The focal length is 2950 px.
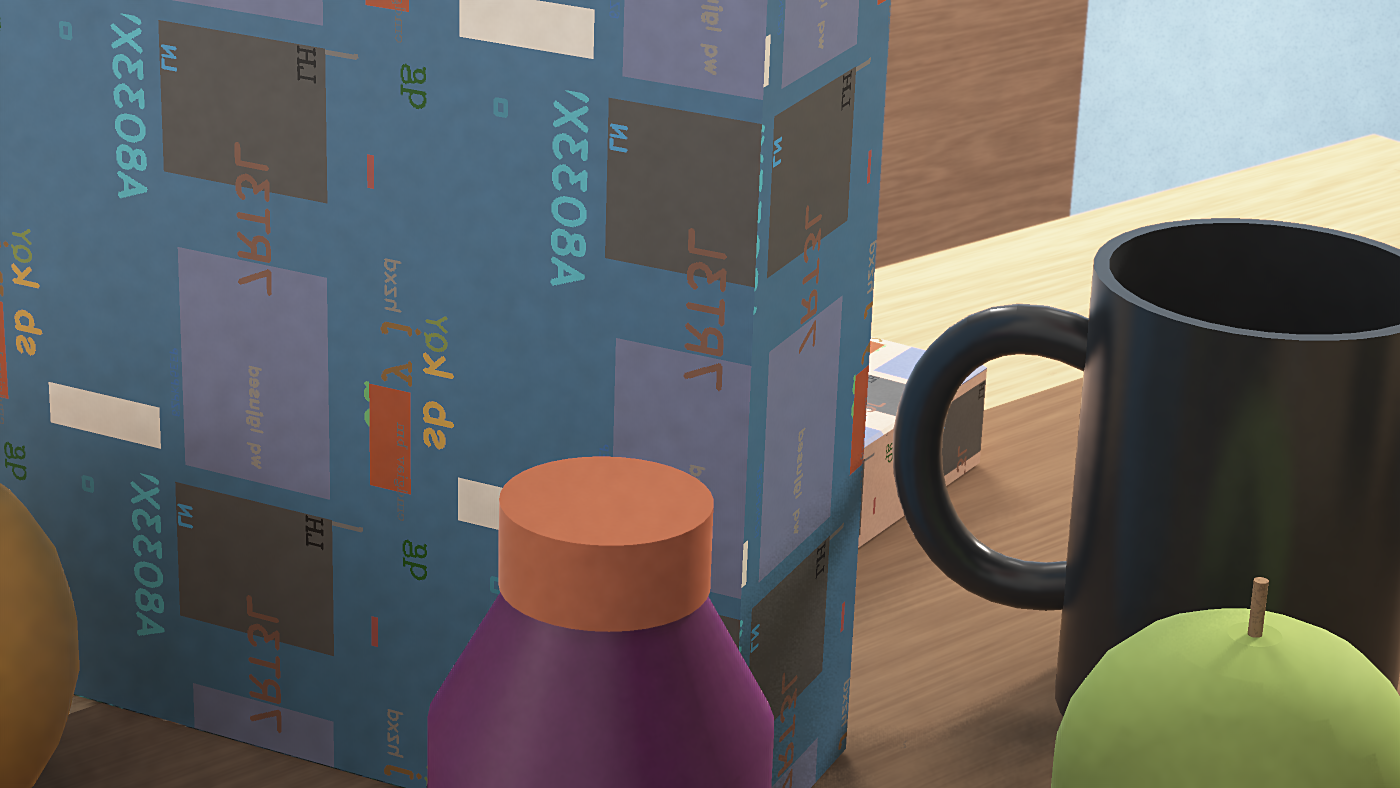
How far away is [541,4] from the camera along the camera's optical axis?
48.8 centimetres

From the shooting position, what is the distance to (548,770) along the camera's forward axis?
0.40 m

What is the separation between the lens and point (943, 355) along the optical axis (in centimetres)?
58.0

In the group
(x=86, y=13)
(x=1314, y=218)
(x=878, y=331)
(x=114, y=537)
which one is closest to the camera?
(x=86, y=13)

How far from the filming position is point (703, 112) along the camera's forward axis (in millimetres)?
481

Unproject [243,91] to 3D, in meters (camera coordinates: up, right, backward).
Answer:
(0.053, -0.080, -0.520)

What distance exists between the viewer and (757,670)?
0.52 m

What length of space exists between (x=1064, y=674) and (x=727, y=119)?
0.17 meters

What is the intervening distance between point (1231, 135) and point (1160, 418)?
333.7 cm

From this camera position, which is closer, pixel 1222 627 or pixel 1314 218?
pixel 1222 627

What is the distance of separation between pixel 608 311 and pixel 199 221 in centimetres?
8.3

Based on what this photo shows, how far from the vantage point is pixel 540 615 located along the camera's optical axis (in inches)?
15.94

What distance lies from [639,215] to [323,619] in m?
0.11

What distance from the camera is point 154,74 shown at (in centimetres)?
52.7

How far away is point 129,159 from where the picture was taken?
0.54 meters

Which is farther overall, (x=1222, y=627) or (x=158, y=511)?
(x=158, y=511)

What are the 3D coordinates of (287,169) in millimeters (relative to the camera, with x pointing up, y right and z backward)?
(40, -73, -521)
